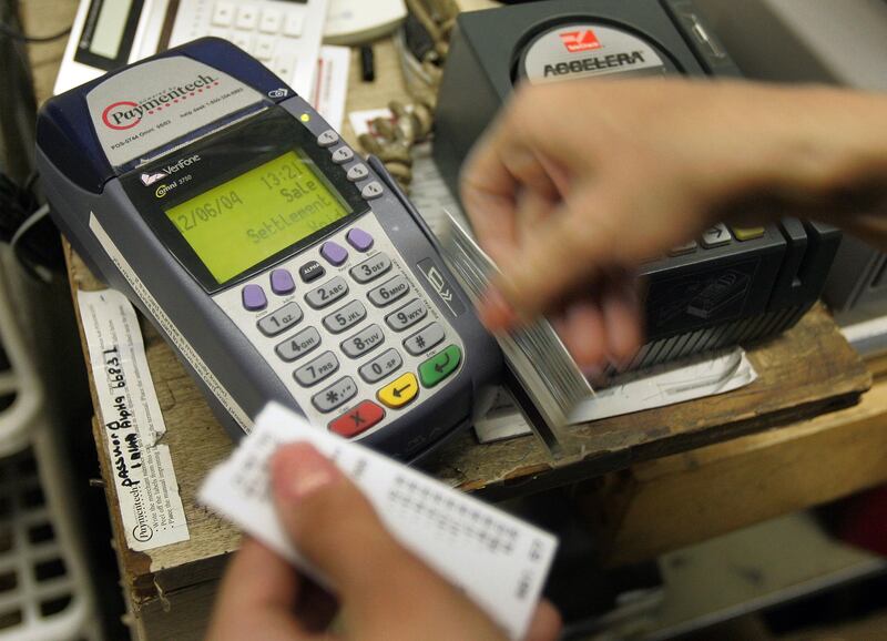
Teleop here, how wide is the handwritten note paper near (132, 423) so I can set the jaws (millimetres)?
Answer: 23mm
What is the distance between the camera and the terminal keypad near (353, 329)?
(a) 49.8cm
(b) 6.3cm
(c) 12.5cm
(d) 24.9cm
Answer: (a) 49.8cm
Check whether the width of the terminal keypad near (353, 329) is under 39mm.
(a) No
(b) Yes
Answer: (a) No
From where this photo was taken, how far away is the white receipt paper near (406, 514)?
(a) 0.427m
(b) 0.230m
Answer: (a) 0.427m
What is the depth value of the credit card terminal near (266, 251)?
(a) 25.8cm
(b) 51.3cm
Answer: (b) 51.3cm
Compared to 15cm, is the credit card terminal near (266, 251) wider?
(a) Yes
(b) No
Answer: (b) No
